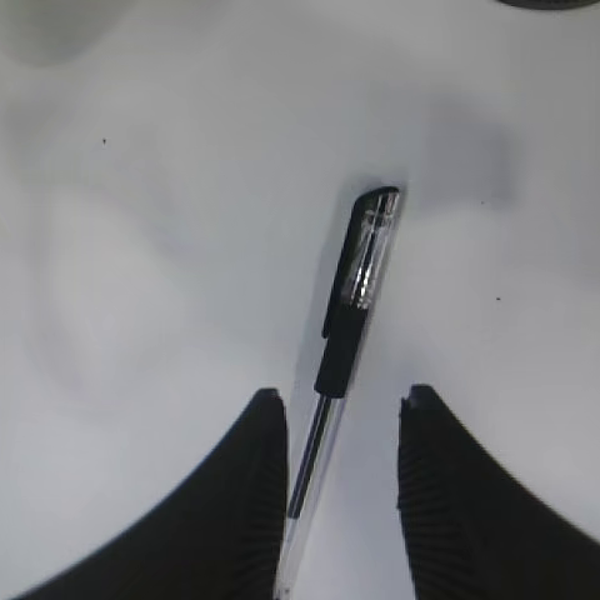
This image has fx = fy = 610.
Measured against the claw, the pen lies right.
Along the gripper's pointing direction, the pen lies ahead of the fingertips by 8.0cm.
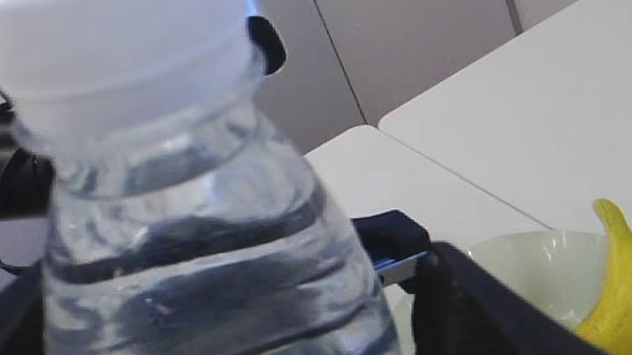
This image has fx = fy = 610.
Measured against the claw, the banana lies right.
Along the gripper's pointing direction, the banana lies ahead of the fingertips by 22.0cm.
